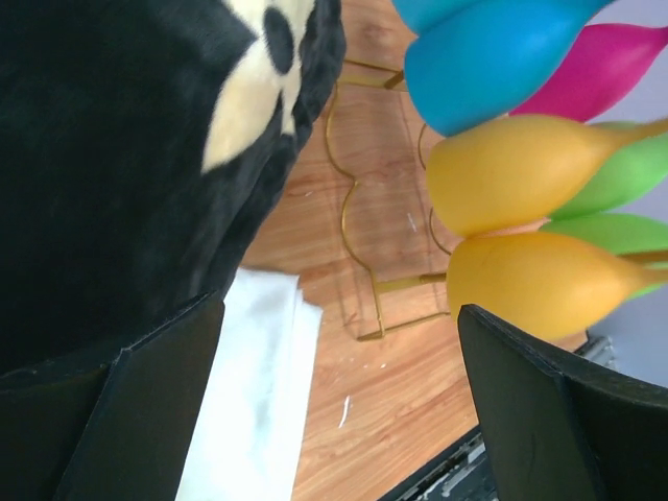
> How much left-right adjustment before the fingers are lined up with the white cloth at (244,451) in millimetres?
For the white cloth: 84 millimeters left.
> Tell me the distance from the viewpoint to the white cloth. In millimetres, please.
Around 360 millimeters.
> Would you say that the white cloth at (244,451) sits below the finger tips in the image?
Yes.
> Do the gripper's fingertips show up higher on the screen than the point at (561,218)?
No.
